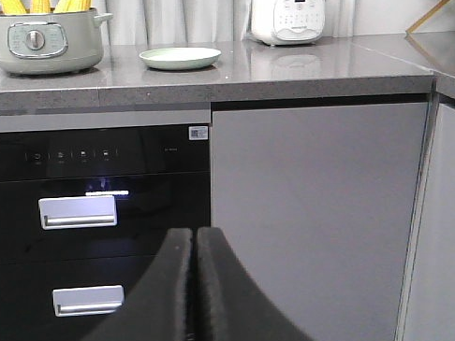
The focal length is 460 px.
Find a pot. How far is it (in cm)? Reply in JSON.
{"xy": [51, 43], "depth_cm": 97.4}
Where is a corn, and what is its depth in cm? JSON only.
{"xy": [11, 4], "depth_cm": 107.0}
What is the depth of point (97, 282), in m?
1.094
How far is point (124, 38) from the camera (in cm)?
151.6
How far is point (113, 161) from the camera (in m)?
0.988
